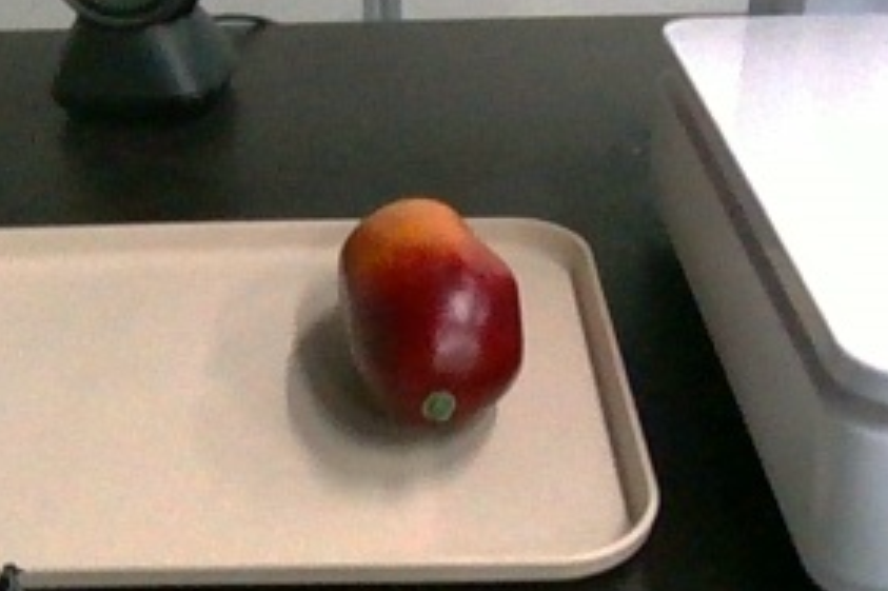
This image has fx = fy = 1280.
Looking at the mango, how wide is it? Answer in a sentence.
The mango is approximately 5.9 centimetres in width.
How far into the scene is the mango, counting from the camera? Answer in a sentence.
The camera depth at the mango is 41.5 centimetres.
